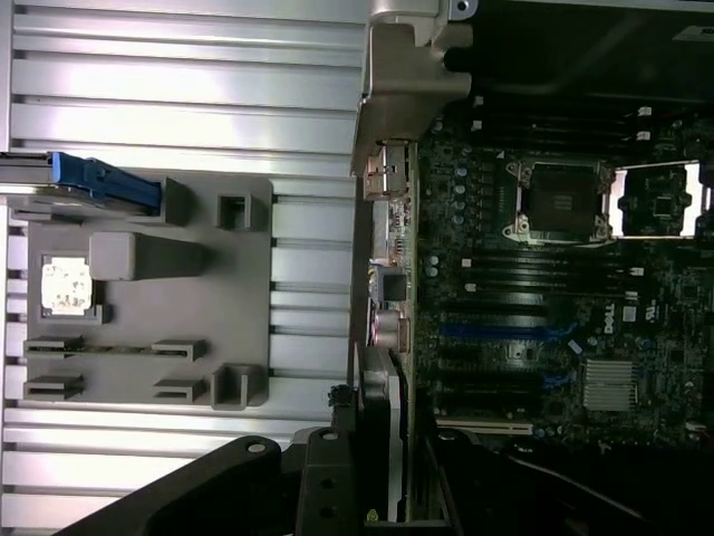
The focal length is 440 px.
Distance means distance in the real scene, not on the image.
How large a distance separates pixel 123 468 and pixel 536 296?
1.341ft

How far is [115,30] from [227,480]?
0.446 m

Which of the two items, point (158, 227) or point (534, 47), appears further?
point (158, 227)

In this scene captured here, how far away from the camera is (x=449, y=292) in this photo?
0.384m

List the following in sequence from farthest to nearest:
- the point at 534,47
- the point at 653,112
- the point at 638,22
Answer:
1. the point at 653,112
2. the point at 534,47
3. the point at 638,22

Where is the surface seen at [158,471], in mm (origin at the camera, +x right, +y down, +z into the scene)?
(-183, 184, 405)

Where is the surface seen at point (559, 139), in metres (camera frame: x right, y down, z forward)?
(0.178, -0.117, 0.381)

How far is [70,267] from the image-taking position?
37.9cm

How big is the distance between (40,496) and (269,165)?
0.374 m

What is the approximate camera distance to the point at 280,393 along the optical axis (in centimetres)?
40.8

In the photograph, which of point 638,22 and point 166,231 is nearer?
point 638,22

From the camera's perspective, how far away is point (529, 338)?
15.14 inches

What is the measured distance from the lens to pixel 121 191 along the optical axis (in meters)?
0.298

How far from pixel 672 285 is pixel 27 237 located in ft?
1.921

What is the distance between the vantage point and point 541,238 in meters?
0.383

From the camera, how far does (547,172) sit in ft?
1.252

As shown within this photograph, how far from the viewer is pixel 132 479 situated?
40.5 centimetres
